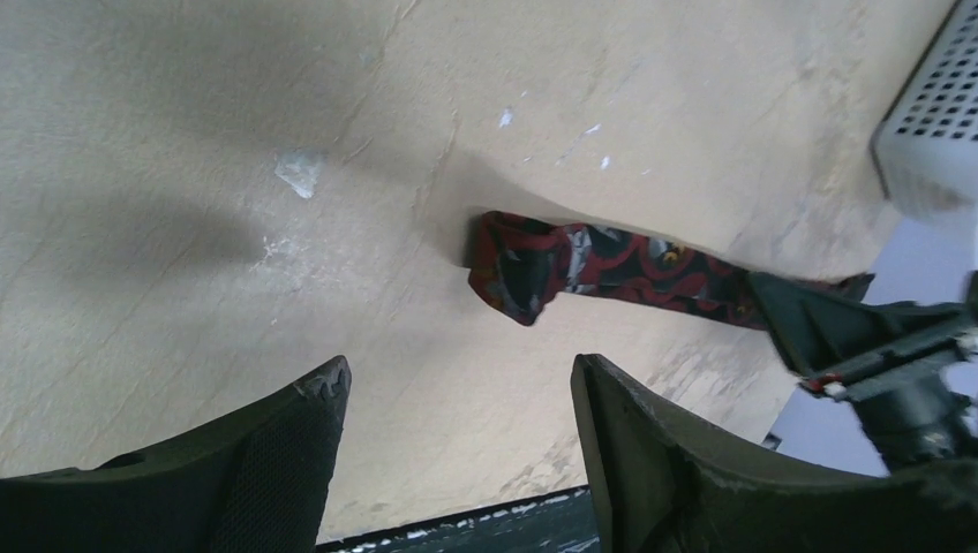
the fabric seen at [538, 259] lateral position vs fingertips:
right by 2.3 cm
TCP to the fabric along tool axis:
5.0 cm
